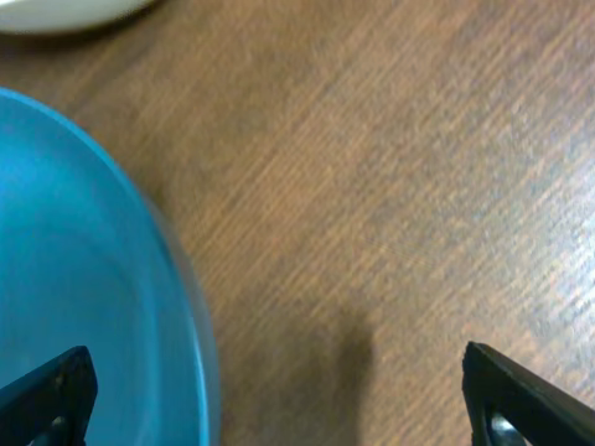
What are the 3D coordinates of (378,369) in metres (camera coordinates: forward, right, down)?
(0.135, 0.027, 0.048)

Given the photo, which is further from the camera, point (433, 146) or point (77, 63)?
point (77, 63)

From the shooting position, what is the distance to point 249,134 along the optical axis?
0.15 m

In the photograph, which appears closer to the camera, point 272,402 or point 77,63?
point 272,402

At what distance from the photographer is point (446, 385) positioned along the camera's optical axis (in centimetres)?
13.0

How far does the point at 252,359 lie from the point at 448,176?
92mm

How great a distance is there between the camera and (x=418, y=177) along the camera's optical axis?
0.455 feet

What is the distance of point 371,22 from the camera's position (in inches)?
5.81

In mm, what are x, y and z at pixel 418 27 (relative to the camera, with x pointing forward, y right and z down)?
(144, 42, -69)

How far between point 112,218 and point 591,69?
17.1cm

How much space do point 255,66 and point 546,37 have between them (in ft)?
0.32

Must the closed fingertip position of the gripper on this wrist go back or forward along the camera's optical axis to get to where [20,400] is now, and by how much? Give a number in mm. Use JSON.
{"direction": "back", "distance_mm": 29}

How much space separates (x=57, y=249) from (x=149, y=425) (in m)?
0.08

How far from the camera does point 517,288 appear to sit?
129mm

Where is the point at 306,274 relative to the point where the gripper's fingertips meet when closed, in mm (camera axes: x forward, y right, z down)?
(48, 10, -16)

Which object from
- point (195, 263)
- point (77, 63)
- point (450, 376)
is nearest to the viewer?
point (450, 376)

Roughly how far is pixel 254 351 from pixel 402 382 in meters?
0.05

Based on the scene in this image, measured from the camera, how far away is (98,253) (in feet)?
0.51

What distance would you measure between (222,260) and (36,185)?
85 millimetres

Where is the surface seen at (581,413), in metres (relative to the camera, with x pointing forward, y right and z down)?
(0.066, 0.045, 0.030)

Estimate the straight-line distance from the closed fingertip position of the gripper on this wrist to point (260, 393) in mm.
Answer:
54

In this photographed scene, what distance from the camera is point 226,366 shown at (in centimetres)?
14.5

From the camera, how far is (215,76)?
0.518 ft

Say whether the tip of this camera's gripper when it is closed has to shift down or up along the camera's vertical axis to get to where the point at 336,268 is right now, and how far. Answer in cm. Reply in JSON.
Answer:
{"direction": "up", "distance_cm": 1.9}

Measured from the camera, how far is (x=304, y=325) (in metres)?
0.14

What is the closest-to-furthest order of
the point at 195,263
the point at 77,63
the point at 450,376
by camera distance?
1. the point at 450,376
2. the point at 195,263
3. the point at 77,63
